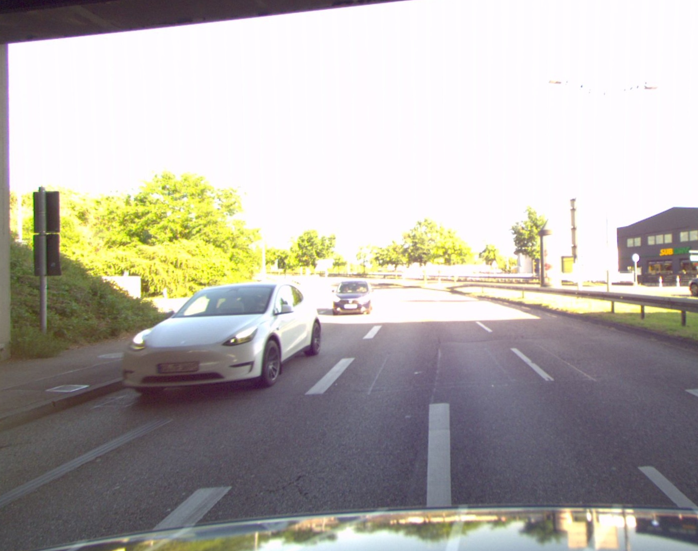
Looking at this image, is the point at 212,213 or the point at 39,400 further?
the point at 212,213

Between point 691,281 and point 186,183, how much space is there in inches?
2212

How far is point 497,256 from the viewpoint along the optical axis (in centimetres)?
6206

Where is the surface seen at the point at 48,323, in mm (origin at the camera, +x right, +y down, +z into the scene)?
(-6451, 1104, 12506)

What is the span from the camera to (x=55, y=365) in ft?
34.3

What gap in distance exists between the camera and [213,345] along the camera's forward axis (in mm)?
7115

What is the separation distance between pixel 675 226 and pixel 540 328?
41.8m

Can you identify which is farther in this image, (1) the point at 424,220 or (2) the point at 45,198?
(1) the point at 424,220

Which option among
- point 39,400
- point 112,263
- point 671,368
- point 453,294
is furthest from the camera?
point 112,263

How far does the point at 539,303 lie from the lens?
1991 centimetres

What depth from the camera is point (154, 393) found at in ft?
23.0

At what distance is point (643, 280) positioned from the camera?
142 feet

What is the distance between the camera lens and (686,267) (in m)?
45.5

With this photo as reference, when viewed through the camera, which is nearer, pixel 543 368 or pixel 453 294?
pixel 543 368

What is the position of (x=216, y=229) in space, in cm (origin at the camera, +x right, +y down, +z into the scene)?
(-1382, -521, 5763)

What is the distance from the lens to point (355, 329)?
15841 mm

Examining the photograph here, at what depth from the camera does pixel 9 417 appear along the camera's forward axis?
6.89 meters

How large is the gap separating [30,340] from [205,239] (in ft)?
165

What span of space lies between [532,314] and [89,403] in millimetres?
14136

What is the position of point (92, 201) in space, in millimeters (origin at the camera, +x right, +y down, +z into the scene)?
(-35223, -10860, 78542)

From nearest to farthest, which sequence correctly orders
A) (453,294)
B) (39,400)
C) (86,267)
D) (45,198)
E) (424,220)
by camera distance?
1. (39,400)
2. (45,198)
3. (86,267)
4. (453,294)
5. (424,220)

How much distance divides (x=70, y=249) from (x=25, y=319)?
42.7 m

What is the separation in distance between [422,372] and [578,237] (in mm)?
17485
